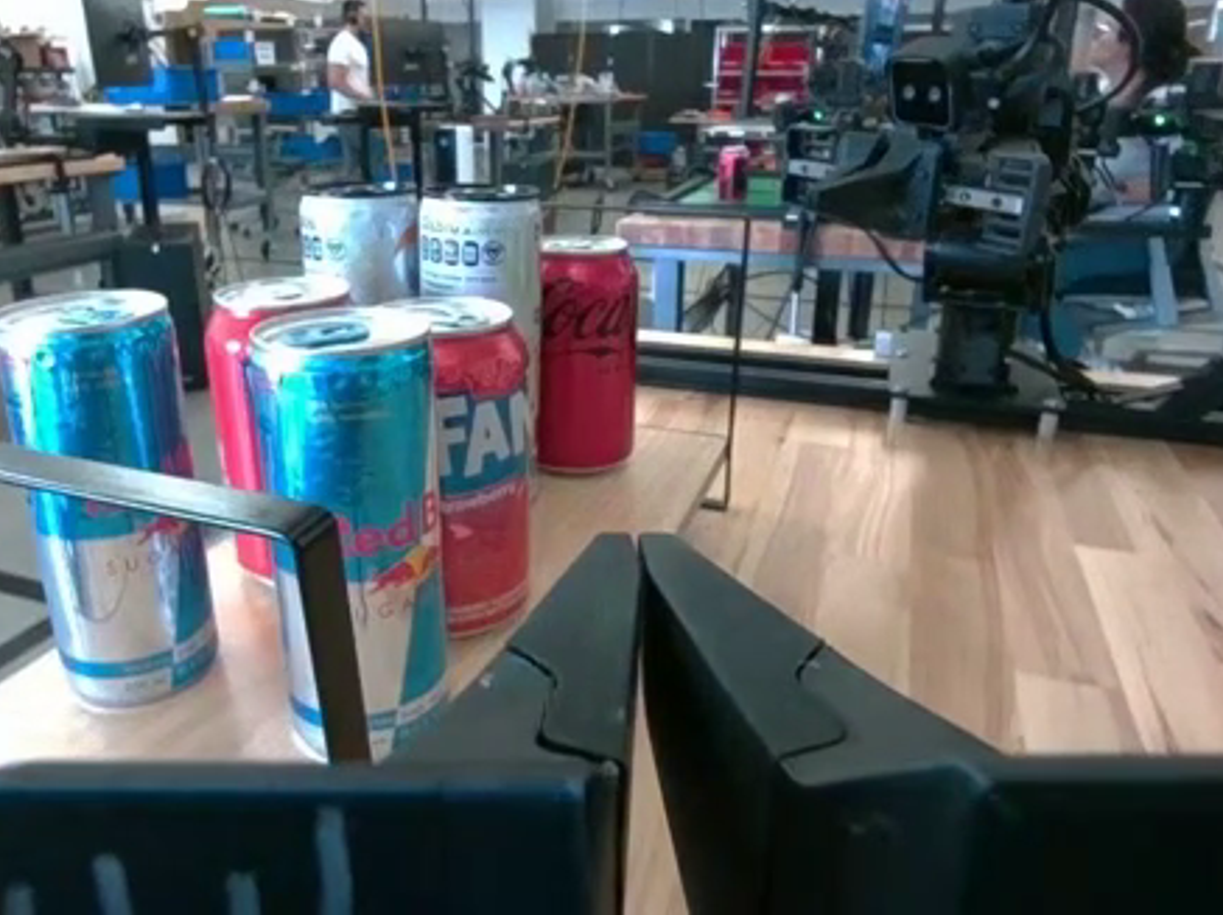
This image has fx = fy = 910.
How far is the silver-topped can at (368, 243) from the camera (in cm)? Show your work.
Real size ≈ 5.3 cm
Endpoints: (304, 246), (416, 242)
Apparent size = √((416 − 304)² + (246 − 242)²) = 112 px
Depth = focal length × real size ÷ apparent size = 910 × 5.3 ÷ 112 = 43.1 cm
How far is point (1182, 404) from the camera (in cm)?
66.4
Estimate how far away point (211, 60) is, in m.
4.637
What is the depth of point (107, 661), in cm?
30.7
